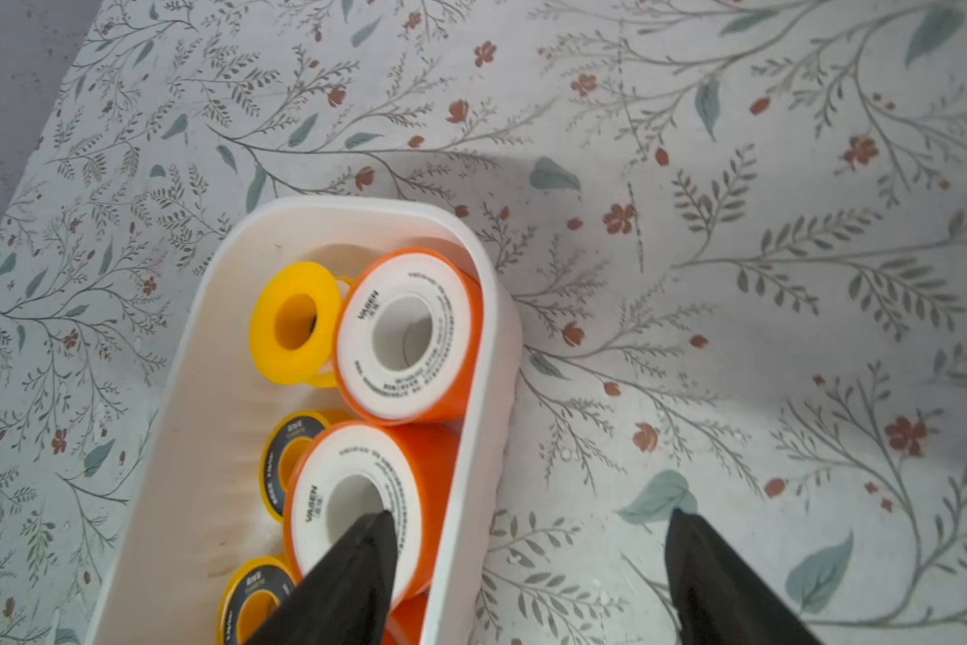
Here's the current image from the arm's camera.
Suppose the image is rotated 180 degrees. Which of the black-faced yellow roll at (301, 427) or the orange roll at (410, 319) would end up nearer the top edge?
Answer: the black-faced yellow roll
If you pan a magnifier downward starting at the photo's top edge, which of the black-faced yellow roll at (301, 427) or the orange roll at (410, 319) does it pass over first?
Answer: the orange roll
Suppose a robot must pull the black-faced yellow roll at (301, 427), not push it, so it ends up further off-centre in the image. Which side of the black-faced yellow roll at (301, 427) should the gripper hold, right or left?
Answer: left
